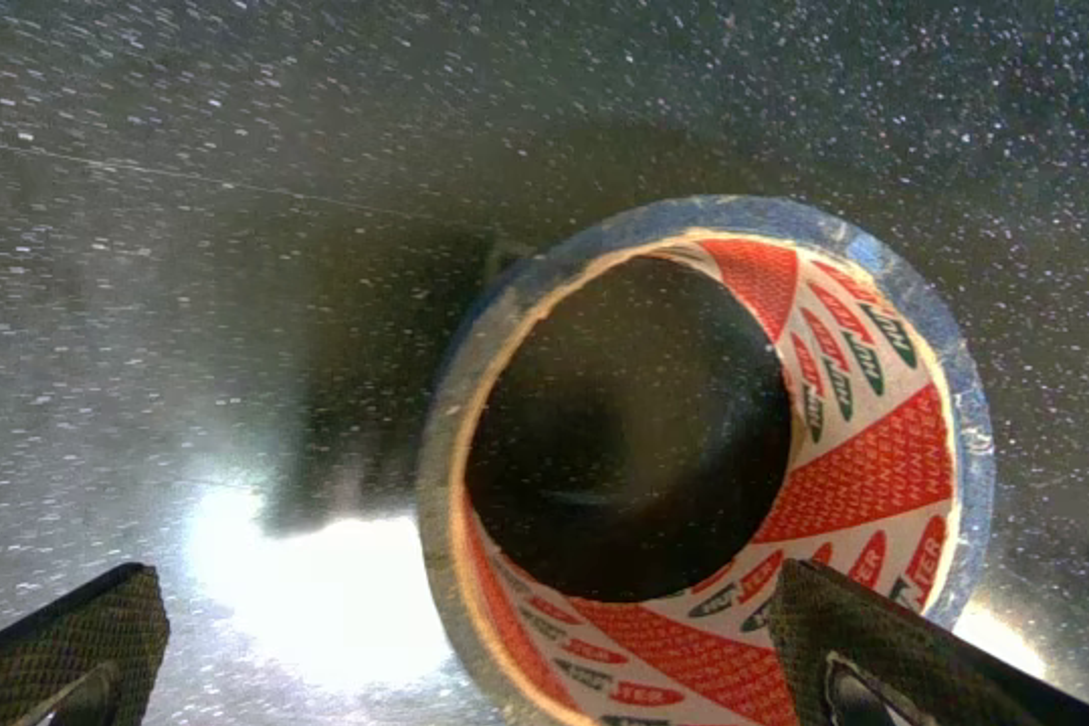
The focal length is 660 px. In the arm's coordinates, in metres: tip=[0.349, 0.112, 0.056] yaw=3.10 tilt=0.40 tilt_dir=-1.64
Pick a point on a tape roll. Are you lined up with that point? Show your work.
Tape roll: at (714, 466)
Going straight down, the gripper lands at: (471, 573)
Offset right in the picture ≈ 0.055 m
Offset up in the picture ≈ 0.005 m
Picture right, in the arm's axes = (cos(yaw), sin(yaw)) = (cos(3.10), sin(3.10)) = (-0.999, 0.042)
Picture up, in the arm's axes = (-sin(yaw), cos(yaw)) = (-0.042, -0.999)
Move = offset right × picture right + offset up × picture up = 0.055 × (-0.999, 0.042) + 0.005 × (-0.042, -0.999) = (-0.055, -0.003) m
New position = tip + move = (0.349, 0.112) + (-0.055, -0.003) = (0.294, 0.109) m
Length of the move = √((-0.055)² + (-0.003)²) = 0.055 m
Lined up (within 0.02 m)? 0.055 ≥ 0.02, so no
